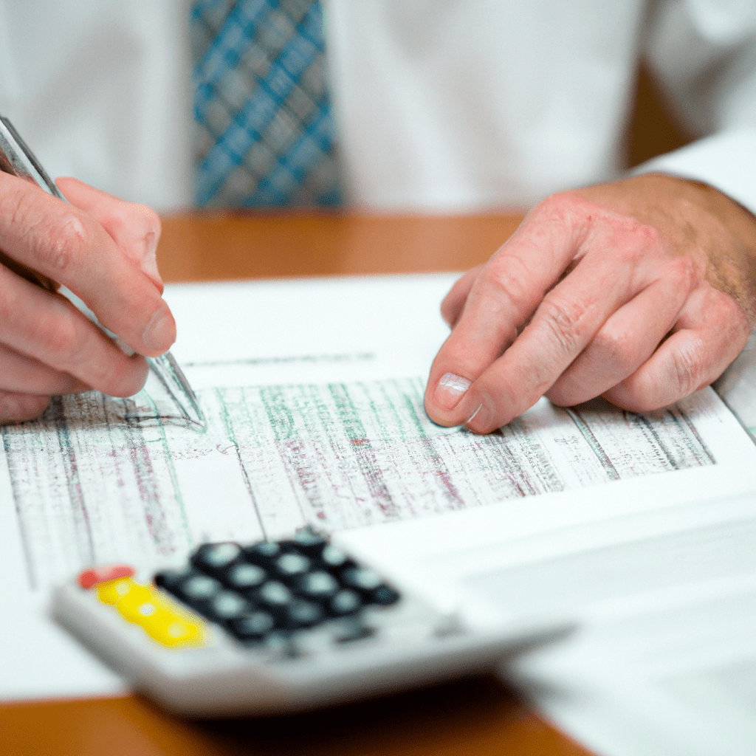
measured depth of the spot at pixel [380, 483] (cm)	44.6
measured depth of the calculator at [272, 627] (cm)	34.3
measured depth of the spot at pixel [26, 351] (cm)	45.3
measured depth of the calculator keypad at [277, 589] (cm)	35.9
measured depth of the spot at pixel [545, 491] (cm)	44.7
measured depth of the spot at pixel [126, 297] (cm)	44.6
